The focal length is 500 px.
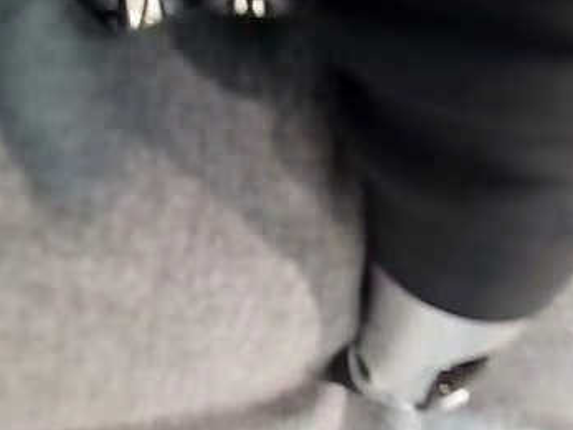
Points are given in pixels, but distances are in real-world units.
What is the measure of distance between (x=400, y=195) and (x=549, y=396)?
0.056m

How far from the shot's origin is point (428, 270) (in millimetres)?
75

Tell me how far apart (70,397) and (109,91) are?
0.047 m

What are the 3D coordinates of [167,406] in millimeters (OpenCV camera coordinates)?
(-19, 31, 80)

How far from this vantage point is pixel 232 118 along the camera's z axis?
7.4 centimetres

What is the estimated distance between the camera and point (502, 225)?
6.5 cm

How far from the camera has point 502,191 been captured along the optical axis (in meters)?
0.062

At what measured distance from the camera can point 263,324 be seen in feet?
0.262

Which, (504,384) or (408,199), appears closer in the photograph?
(408,199)

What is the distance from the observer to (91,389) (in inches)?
2.99

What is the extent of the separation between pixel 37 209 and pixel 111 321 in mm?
20

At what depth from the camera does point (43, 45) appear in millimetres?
70

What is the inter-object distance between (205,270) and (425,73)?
0.138 ft

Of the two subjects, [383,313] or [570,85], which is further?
[383,313]

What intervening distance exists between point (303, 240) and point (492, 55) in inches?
1.52

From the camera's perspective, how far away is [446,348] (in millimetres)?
85

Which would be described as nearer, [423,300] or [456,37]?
[456,37]

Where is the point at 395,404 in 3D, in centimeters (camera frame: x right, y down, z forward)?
(2.1, 3.8, 9.8)

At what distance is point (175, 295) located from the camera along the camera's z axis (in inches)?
2.97

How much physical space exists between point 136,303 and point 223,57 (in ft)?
0.128

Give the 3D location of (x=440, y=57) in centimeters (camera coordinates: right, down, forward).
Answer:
(1.7, -1.7, 5.6)
